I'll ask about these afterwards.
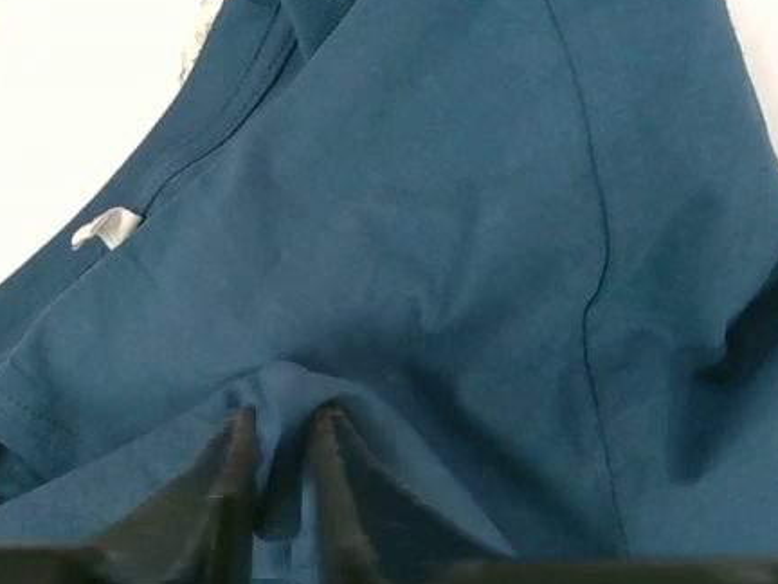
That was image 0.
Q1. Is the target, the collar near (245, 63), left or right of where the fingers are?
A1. left

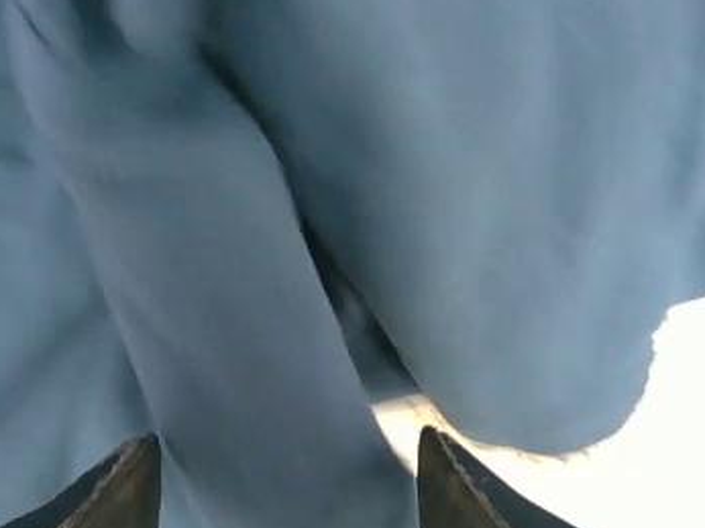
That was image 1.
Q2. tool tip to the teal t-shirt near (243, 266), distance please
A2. 3.7 cm

